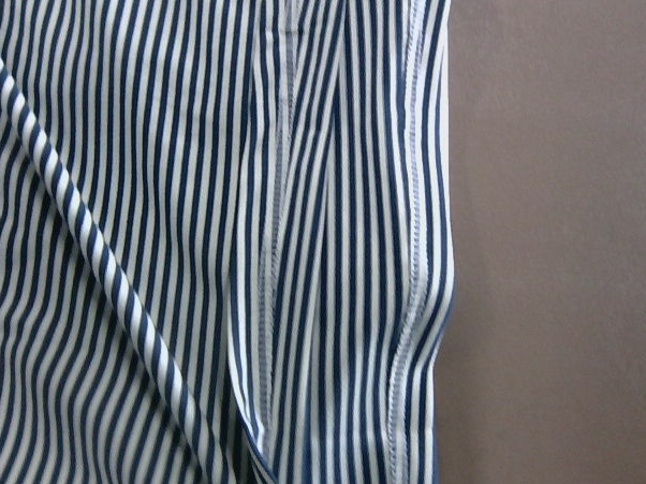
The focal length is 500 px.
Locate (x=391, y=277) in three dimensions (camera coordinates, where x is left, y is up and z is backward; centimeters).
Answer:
(-2.6, -1.4, -19.3)

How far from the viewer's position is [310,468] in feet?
0.605

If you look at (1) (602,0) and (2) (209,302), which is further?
(1) (602,0)

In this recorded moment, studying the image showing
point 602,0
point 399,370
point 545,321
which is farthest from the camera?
point 602,0

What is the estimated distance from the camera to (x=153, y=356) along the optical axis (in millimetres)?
198

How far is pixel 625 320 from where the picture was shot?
0.700 ft

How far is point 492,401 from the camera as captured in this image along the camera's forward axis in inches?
8.10

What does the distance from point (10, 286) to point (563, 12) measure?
281 mm

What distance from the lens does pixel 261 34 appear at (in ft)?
0.725

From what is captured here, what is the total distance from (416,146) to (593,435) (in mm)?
140

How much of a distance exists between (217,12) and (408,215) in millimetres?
127

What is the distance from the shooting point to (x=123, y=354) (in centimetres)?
20.0

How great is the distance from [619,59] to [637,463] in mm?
183

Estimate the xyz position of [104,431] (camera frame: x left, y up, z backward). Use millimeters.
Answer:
(84, -73, -192)

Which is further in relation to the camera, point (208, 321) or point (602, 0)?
point (602, 0)

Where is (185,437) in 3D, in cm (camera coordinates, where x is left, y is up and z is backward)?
(5.3, -7.6, -19.3)

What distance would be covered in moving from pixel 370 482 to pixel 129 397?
99 mm

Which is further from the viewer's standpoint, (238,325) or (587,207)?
(587,207)

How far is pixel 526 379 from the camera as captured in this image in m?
0.207

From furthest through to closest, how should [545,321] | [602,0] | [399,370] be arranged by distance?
[602,0], [545,321], [399,370]

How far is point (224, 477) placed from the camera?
18.9 centimetres

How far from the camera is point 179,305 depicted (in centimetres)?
20.4

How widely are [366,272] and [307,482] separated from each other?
0.265 ft
